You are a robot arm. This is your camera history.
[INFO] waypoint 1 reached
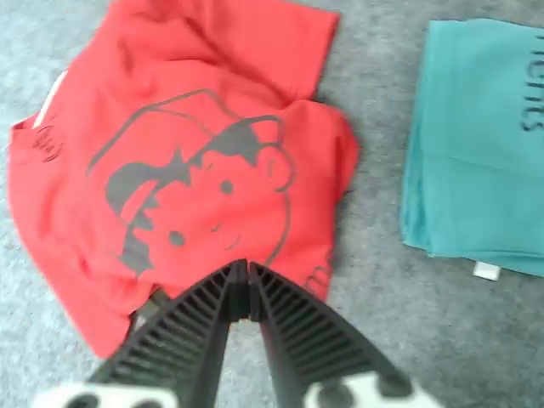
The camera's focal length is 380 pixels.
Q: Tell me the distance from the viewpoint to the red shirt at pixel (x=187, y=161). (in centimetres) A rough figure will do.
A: 23
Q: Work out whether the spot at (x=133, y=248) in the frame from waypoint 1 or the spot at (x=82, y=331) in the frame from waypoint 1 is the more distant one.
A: spot at (x=82, y=331) in the frame from waypoint 1
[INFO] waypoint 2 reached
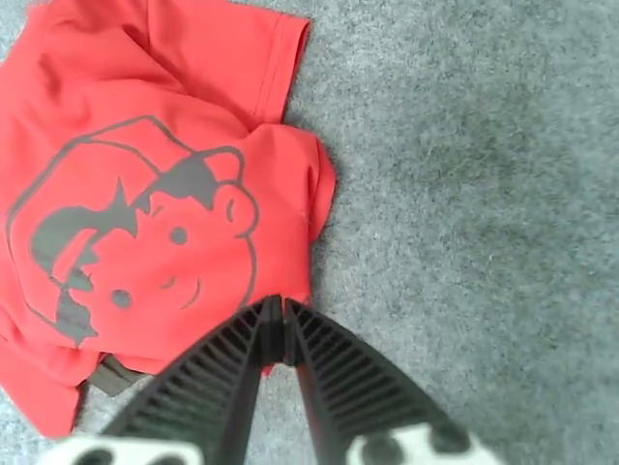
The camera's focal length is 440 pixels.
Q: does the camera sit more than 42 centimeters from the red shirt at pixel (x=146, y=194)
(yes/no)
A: no
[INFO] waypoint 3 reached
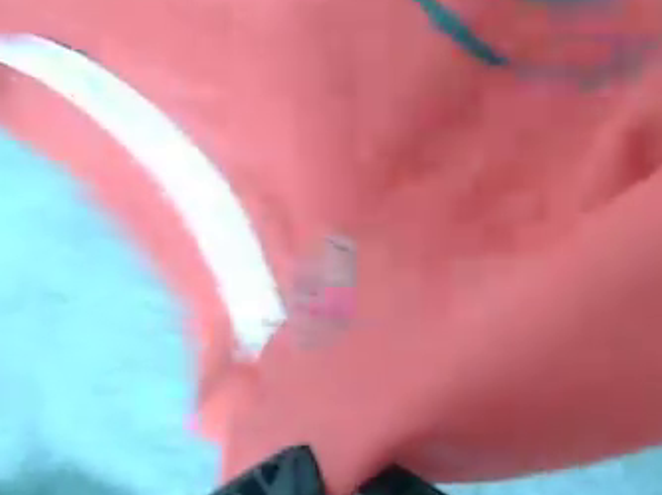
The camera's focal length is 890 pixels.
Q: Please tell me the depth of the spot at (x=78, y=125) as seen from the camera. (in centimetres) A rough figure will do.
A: 23
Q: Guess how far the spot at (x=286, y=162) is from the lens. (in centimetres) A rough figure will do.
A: 21
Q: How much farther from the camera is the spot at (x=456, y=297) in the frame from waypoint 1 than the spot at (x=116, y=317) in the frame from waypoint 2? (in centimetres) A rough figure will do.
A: 4
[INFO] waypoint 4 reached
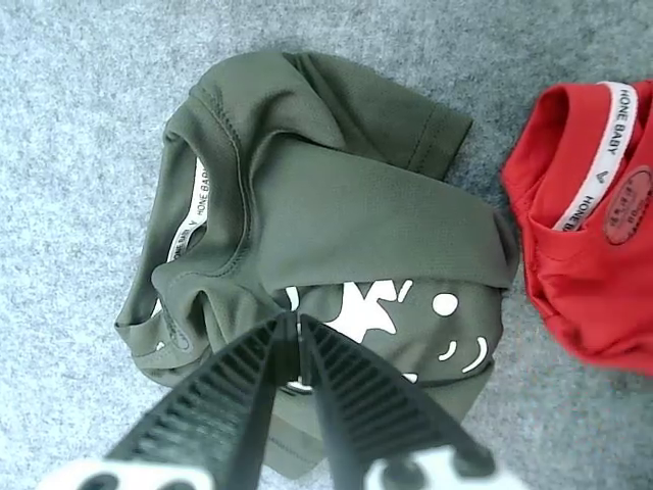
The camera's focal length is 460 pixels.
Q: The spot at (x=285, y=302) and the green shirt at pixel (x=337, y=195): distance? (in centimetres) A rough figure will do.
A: 6
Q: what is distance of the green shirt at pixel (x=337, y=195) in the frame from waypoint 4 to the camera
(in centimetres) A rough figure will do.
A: 20
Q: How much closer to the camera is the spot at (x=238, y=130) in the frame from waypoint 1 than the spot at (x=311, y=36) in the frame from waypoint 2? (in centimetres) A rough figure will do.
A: 3
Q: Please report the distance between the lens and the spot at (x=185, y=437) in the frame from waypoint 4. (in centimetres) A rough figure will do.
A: 8
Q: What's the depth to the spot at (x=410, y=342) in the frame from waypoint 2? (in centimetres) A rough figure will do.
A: 26
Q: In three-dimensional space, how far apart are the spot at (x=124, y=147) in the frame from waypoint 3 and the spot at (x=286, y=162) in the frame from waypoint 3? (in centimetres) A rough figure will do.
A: 4
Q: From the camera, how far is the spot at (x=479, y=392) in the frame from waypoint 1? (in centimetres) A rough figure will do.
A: 25
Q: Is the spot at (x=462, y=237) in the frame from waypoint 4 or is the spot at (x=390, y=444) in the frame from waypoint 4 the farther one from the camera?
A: spot at (x=462, y=237) in the frame from waypoint 4
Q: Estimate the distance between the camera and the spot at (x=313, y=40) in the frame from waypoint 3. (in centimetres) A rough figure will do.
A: 21
